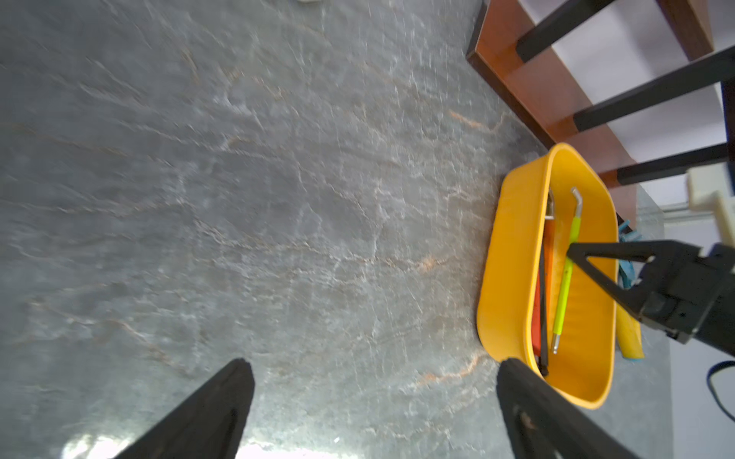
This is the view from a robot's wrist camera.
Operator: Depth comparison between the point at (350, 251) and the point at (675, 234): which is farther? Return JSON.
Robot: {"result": "point at (675, 234)"}
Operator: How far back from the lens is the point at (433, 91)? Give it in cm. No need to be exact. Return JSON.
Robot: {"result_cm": 29}
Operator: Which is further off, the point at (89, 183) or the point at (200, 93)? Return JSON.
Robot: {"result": "point at (200, 93)"}
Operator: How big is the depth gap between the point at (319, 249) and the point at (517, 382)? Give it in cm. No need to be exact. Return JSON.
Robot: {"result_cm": 12}
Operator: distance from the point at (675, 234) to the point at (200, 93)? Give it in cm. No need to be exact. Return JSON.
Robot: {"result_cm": 97}
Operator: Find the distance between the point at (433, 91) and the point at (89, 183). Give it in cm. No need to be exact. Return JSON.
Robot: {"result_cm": 30}
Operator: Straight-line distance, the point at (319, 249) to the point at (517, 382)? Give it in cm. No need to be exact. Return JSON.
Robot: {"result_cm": 15}
